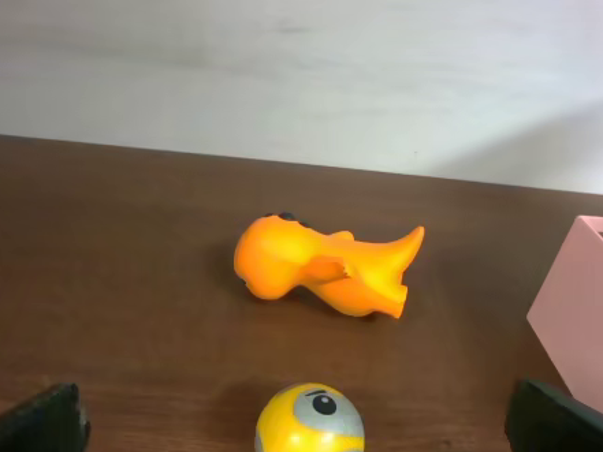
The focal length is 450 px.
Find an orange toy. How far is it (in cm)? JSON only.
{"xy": [349, 271], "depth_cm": 32.1}
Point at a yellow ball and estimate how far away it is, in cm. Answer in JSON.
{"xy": [309, 424], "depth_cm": 22.0}
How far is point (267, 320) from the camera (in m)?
0.35
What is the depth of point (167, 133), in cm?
60.6
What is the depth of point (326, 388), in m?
0.24
